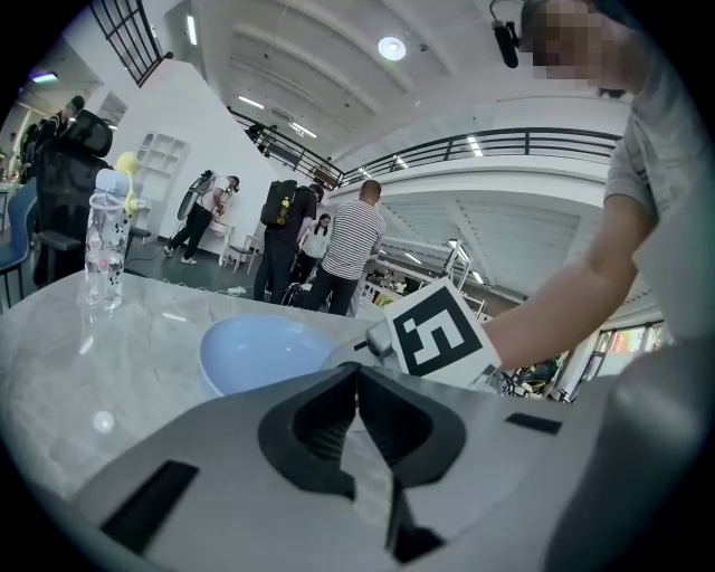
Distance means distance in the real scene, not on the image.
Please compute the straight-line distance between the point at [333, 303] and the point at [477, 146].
My estimate is 3.35 metres.
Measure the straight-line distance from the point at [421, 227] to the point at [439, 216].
approx 1.04 metres
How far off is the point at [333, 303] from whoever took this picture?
I'd say 1.50 metres.
